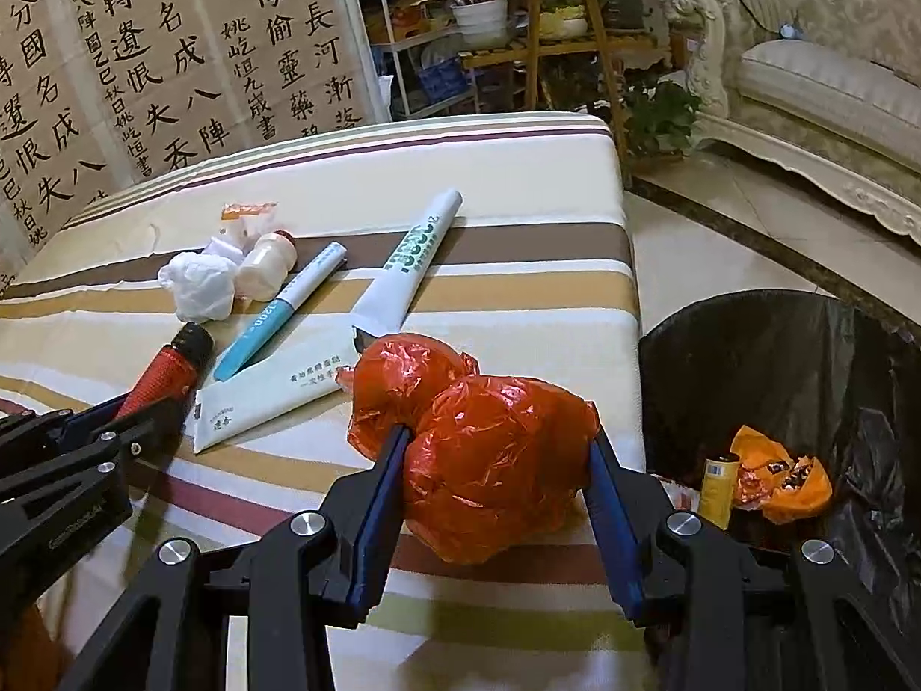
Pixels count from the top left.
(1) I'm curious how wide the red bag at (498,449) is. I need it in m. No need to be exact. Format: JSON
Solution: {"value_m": 0.04}
